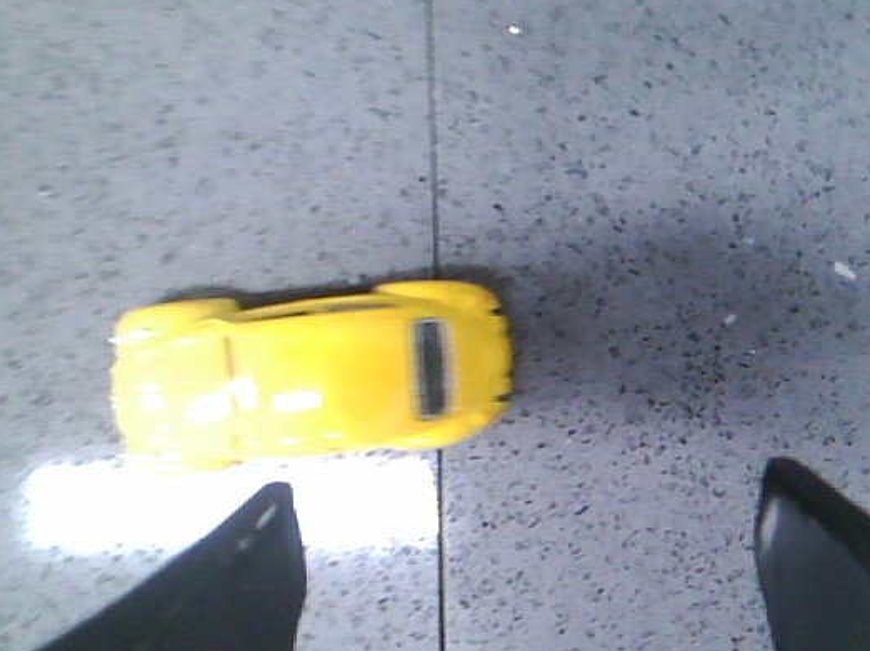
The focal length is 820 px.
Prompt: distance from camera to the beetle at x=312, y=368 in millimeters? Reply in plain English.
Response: Approximately 202 mm.

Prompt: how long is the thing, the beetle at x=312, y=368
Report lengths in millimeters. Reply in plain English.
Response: close to 102 mm

